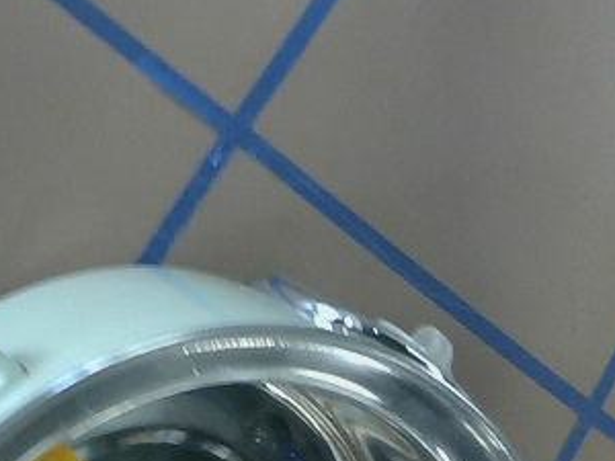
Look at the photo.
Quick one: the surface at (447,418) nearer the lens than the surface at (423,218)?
Yep.
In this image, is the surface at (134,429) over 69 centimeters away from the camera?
Nope.
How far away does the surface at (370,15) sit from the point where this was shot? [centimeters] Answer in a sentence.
The range from the camera to the surface at (370,15) is 43.2 centimeters.
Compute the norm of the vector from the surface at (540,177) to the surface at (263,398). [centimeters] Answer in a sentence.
The segment joining the surface at (540,177) and the surface at (263,398) has a length of 20.0 centimeters.
